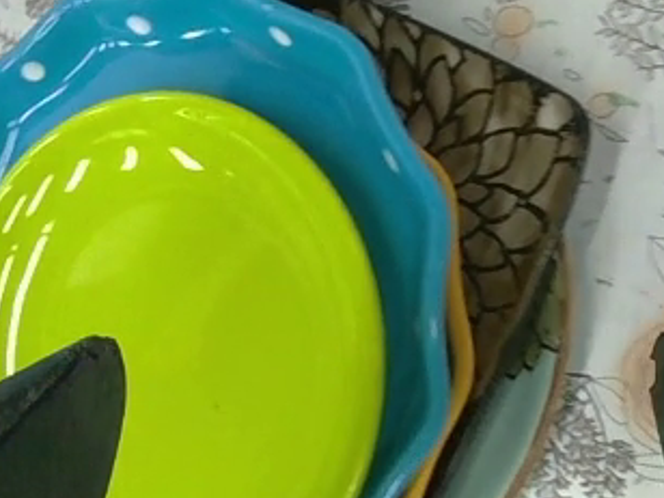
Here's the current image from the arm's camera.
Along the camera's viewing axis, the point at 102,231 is 28.1 cm out.
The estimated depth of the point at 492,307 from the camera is 26.2 cm.
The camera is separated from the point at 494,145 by 27.0 cm.
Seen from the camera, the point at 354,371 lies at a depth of 23.0 cm.
